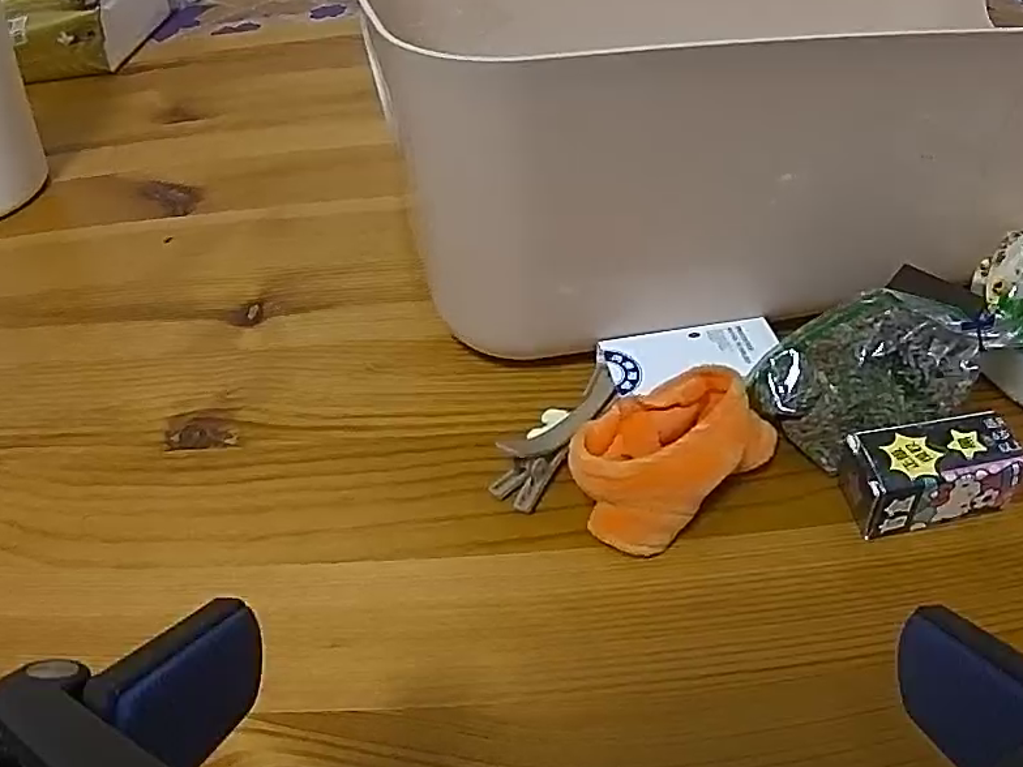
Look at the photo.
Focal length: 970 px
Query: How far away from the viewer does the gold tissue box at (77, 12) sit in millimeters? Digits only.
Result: 504
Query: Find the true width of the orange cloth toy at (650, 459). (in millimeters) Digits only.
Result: 37
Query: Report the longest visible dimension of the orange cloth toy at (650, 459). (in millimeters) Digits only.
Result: 58
